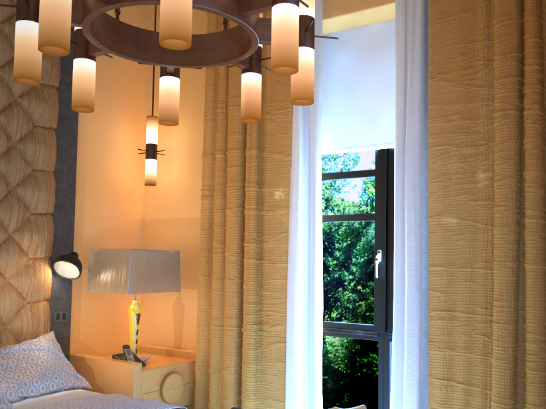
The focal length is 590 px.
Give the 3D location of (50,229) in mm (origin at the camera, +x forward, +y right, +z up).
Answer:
(3993, -1504, -167)

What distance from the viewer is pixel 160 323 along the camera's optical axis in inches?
182

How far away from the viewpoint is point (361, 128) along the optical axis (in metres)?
4.03

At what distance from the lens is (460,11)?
3340 mm

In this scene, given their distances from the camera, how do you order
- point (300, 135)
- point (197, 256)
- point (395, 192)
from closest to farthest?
point (395, 192) → point (300, 135) → point (197, 256)

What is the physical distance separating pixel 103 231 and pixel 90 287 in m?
0.56

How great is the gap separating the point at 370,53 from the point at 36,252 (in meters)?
2.61

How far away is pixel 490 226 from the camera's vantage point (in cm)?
314

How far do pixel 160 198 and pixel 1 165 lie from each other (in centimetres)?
129

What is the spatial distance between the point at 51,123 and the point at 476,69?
275 cm

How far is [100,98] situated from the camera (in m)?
4.52

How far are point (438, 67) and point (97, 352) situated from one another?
3109 mm

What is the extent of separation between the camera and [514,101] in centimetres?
307

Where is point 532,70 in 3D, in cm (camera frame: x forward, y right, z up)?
(303, 133, 69)

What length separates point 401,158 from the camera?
352 centimetres

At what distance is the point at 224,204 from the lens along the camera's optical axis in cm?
412

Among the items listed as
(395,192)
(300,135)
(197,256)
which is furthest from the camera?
(197,256)

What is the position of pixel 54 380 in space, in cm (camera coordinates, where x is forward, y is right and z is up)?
(354, -132, -107)

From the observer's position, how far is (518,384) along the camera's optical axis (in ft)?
9.81

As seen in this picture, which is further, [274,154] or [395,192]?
[274,154]

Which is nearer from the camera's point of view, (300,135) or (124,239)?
(300,135)

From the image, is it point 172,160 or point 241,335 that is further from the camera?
point 172,160

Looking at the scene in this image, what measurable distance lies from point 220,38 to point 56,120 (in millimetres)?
2143
